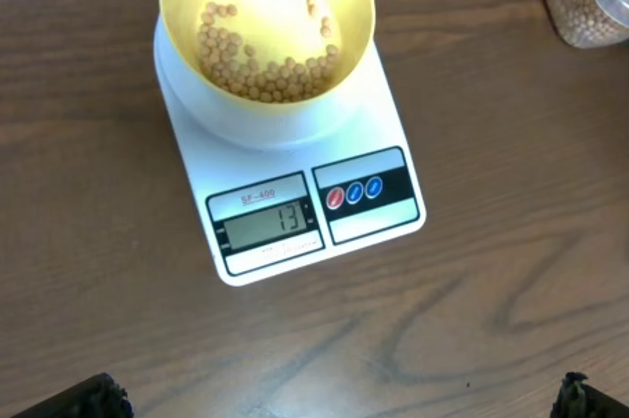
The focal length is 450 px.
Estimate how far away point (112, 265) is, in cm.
29.9
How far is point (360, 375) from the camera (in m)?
0.32
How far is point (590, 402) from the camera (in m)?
0.09
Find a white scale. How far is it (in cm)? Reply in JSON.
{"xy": [299, 202], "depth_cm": 30.7}
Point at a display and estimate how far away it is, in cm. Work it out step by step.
Location: (275, 222)
Edge pixels: (227, 236), (303, 214)
Size in pixels = √((303 − 227)² + (236 − 214)²) = 79 px
Physical size ≈ 5.2 cm
Distance from the camera = focal length × physical size / size in pixels = 450 × 5.2 / 79 = 29.6 cm
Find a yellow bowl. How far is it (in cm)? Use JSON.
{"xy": [277, 28], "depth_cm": 29.1}
